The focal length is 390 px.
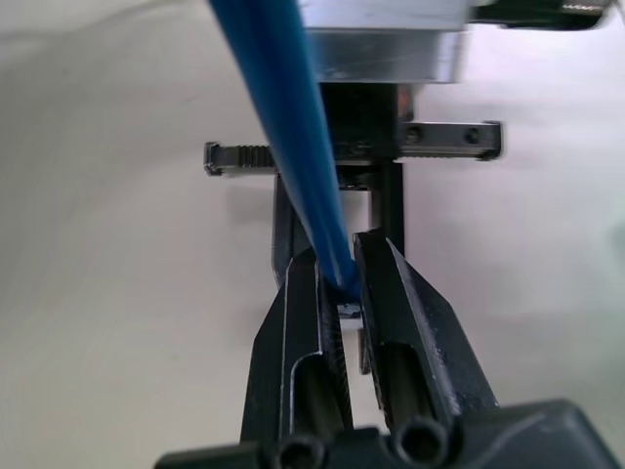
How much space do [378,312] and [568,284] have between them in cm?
15.5

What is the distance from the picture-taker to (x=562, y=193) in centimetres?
19.2

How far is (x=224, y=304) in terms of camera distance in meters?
0.169

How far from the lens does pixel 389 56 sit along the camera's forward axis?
3.40 inches

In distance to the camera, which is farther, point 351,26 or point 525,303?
point 525,303

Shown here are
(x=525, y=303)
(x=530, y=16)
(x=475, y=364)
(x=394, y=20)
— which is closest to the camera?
(x=475, y=364)

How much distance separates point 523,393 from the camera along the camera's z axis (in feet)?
0.517

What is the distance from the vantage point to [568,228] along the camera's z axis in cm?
18.7

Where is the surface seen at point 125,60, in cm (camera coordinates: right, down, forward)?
(-9.8, -9.4, 20.5)

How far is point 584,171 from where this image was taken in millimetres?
199

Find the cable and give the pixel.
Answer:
(294,137)

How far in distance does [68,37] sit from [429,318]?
0.242m

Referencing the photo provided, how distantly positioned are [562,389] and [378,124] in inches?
5.36

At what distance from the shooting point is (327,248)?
2.74 inches

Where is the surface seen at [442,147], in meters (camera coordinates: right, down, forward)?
(0.047, -0.030, 0.133)

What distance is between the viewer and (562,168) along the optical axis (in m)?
0.197

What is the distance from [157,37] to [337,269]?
19.6 centimetres

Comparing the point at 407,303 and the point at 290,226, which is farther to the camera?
the point at 290,226
